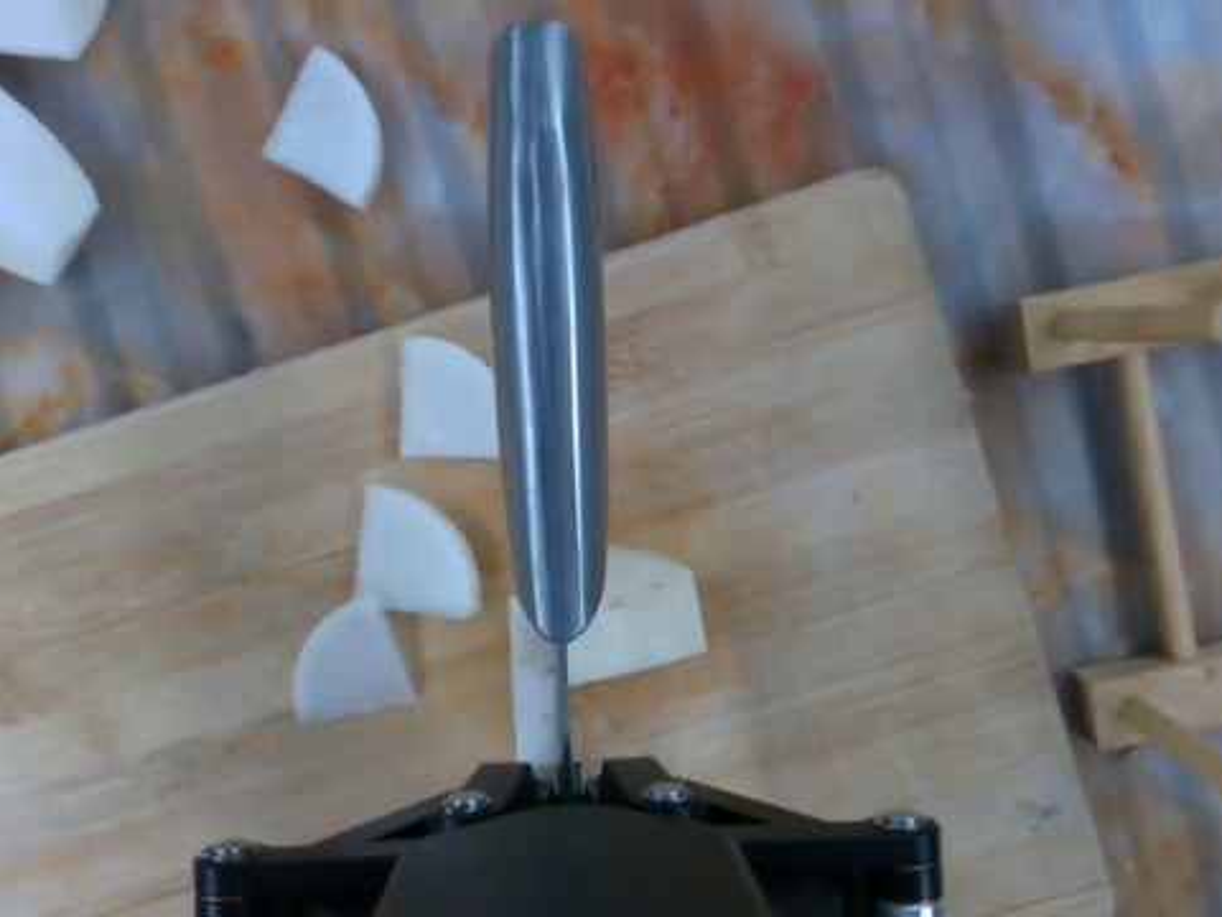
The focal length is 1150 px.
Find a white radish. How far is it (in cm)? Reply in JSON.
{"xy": [619, 620], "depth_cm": 31.1}
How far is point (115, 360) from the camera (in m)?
0.357
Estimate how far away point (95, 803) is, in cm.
35.1
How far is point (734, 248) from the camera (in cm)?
33.0
